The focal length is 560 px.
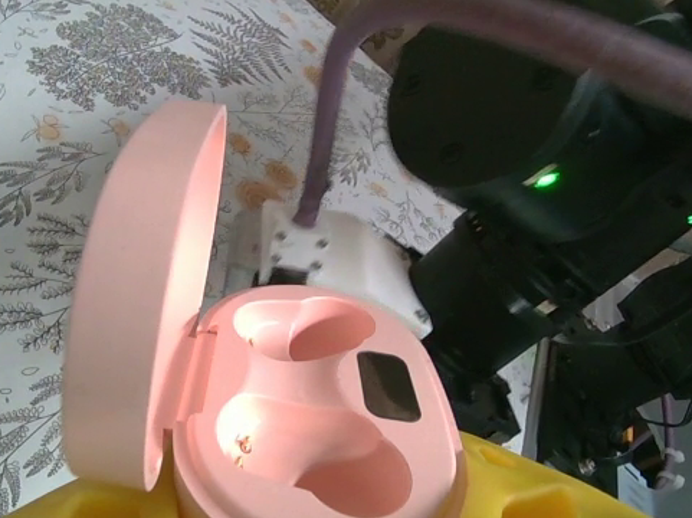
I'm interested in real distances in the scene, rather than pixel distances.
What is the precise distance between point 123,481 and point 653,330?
1.405ft

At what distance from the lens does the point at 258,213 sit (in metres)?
0.21

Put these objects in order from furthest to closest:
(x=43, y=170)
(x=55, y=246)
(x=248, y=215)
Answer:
(x=43, y=170), (x=55, y=246), (x=248, y=215)

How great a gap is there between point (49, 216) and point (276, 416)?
0.848 feet

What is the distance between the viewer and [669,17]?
0.13 m

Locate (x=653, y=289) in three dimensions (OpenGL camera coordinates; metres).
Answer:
(0.221, -0.022, -0.417)

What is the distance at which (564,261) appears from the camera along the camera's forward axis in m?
0.20

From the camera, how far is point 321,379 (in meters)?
0.08

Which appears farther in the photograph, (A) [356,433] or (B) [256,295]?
(B) [256,295]

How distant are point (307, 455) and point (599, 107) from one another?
113 millimetres

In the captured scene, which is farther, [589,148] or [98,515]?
[589,148]

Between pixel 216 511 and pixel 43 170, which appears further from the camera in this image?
pixel 43 170

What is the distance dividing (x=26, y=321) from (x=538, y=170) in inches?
8.92

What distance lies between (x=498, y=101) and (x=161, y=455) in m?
0.11

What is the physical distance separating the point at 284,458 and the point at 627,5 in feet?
0.39

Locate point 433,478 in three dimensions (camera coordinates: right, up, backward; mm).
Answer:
(11, -27, -70)

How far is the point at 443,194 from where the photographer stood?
0.491 ft

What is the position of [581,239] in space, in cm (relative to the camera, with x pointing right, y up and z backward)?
(8.0, 0.7, -19.8)

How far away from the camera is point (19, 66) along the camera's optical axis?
1.092 feet

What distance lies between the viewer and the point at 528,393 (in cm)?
45.1

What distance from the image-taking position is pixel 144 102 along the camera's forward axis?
0.38m

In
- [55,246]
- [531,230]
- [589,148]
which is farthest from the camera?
[55,246]

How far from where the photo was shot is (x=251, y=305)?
0.10 m
